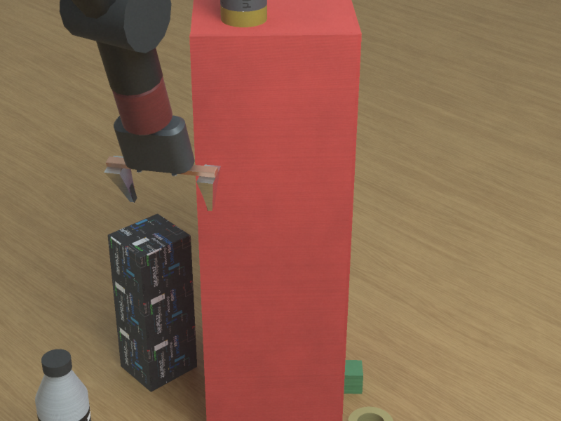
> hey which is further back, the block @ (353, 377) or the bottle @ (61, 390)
It would be the block.
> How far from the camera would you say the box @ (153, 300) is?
About 46.2 in.
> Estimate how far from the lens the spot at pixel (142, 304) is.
That's 46.0 in.
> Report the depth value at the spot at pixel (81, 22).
30.6 in or so.
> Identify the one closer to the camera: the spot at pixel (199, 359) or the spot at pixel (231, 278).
Going with the spot at pixel (231, 278).
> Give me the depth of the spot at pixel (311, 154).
The depth is 37.9 in.
